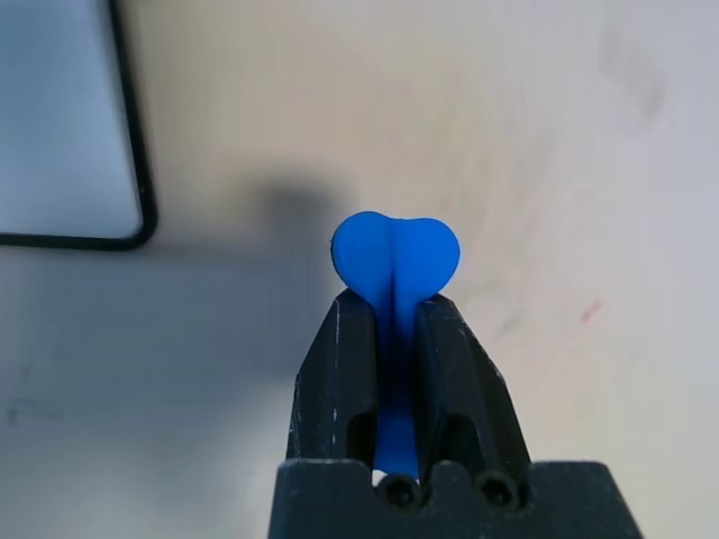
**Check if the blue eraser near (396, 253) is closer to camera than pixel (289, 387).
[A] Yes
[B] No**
A

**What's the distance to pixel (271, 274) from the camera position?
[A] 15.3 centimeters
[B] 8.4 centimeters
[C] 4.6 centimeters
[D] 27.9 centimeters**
A

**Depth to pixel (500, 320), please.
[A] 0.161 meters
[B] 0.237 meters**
A

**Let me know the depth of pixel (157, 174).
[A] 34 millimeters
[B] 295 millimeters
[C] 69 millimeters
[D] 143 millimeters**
D

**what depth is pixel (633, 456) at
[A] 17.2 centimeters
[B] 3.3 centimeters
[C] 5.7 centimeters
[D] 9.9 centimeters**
A

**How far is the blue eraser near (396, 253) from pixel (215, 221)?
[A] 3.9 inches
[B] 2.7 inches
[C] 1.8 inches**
B

